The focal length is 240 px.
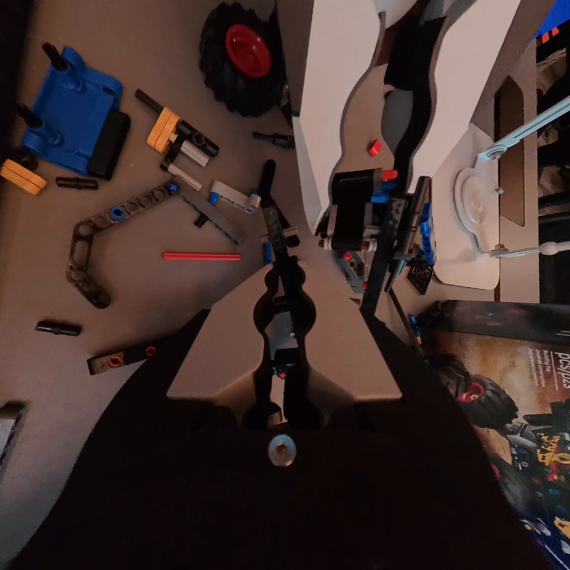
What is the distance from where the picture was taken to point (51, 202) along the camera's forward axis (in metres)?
0.120

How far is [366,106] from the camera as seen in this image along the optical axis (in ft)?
0.769

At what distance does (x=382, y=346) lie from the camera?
79mm

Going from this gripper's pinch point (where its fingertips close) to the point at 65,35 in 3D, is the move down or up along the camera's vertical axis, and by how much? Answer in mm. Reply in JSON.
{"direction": "up", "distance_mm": 115}

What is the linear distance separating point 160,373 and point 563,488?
0.307 meters

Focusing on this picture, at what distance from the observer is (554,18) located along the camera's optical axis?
316 millimetres

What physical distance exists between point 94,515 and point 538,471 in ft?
1.012

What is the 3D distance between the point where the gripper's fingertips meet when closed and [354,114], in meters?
0.176

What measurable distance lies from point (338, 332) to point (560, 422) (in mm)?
221

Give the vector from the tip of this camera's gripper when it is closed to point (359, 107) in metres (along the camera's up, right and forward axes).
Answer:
(0.155, 0.071, 0.077)

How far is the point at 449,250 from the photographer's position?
29.0 cm

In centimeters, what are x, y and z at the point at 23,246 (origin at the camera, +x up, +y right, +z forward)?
(1.9, -12.5, 11.5)

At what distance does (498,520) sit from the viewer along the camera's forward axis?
0.044 metres

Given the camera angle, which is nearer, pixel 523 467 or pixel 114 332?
pixel 114 332

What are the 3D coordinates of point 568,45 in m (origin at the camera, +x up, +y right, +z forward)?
(1.403, 1.664, 1.401)

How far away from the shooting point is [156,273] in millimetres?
142

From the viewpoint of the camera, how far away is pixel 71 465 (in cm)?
11.9

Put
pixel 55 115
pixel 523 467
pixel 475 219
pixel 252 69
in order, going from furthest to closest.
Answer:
pixel 475 219 > pixel 523 467 > pixel 252 69 > pixel 55 115

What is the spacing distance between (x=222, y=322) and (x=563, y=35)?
2701 millimetres

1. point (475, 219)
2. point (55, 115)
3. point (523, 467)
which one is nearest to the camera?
point (55, 115)

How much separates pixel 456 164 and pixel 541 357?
246mm

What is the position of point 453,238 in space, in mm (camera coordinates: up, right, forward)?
(58, 208, 295)

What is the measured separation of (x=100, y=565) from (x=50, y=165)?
0.527ft

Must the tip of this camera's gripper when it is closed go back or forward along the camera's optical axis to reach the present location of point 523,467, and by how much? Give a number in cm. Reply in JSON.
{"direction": "forward", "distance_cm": 5.2}

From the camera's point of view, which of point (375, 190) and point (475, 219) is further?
point (475, 219)

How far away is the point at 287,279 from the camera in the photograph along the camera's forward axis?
0.139 metres

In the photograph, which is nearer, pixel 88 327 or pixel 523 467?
pixel 88 327
